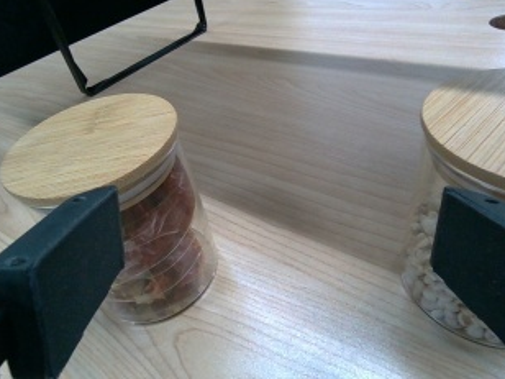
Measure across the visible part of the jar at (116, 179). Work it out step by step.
Physical size ≈ 10.2 cm
Edge pixels: (60, 113), (206, 286)
Size in pixels = √((206 − 60)² + (286 − 113)²) = 226 px
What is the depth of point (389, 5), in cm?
44.3
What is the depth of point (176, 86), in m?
0.363
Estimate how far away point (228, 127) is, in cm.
28.6
